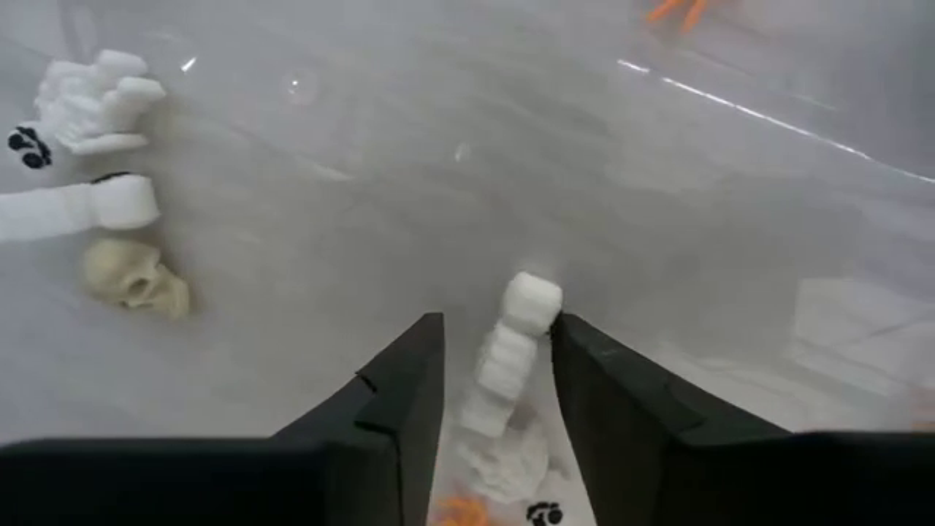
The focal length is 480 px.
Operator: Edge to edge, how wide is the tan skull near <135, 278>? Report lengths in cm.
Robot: around 1.6 centimetres
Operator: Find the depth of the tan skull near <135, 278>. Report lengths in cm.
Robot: around 10.9 centimetres
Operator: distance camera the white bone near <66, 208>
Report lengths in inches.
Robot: around 4.0 inches
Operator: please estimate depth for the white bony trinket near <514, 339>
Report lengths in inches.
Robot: around 4.2 inches
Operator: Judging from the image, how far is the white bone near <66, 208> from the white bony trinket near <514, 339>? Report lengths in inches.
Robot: around 4.0 inches
